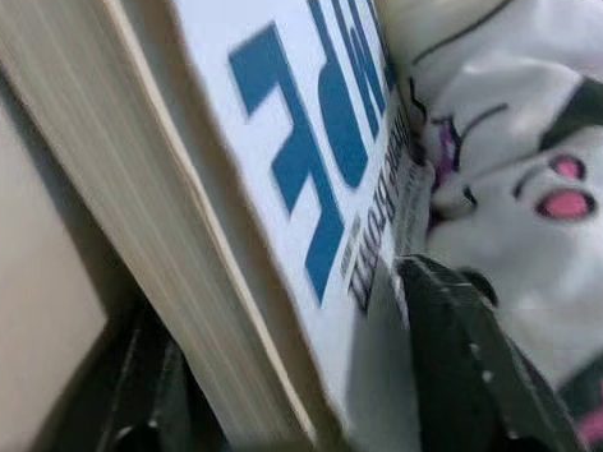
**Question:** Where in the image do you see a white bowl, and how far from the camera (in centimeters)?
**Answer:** white bowl not visible

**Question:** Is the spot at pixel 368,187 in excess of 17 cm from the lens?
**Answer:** no

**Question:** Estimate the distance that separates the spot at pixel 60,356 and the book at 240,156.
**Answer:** 3.8 cm

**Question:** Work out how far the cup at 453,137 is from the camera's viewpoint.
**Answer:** cup not found

